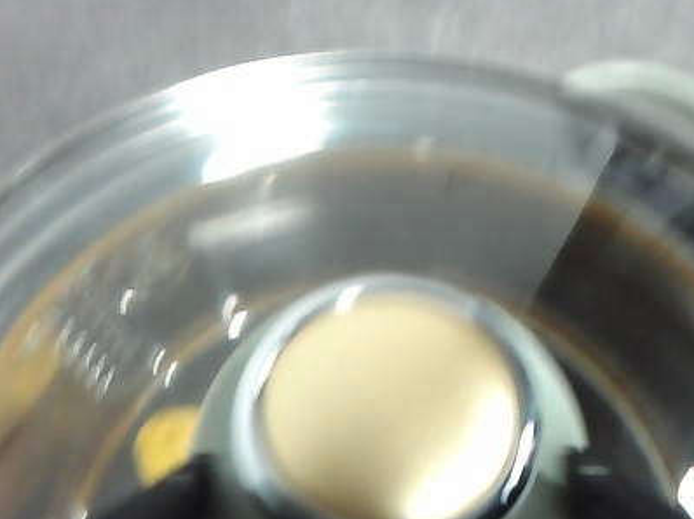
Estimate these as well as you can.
* **distance from fingertips to the lid @ 28,384:** 108 millimetres
